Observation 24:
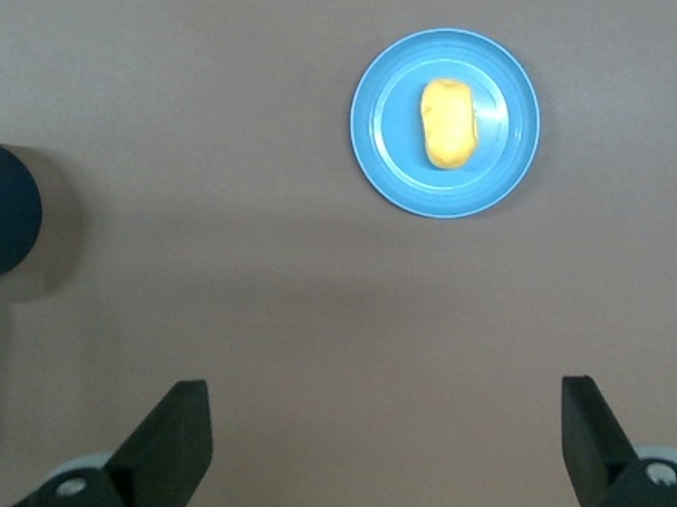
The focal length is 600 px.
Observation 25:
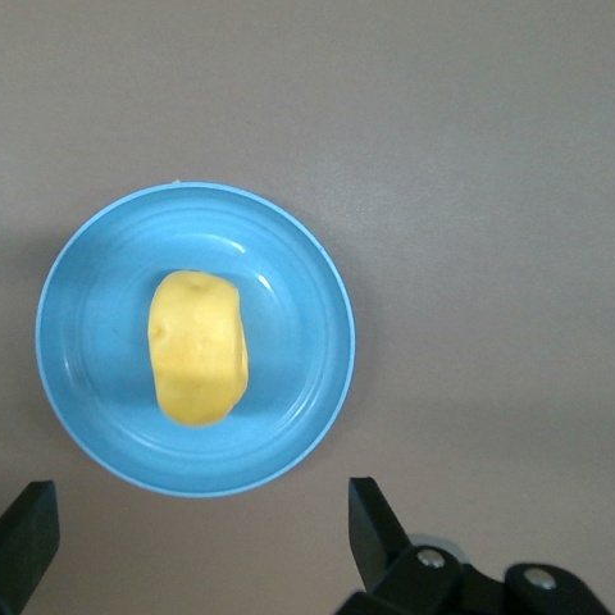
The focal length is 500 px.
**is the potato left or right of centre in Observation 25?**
Left.

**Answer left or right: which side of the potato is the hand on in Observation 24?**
Left.

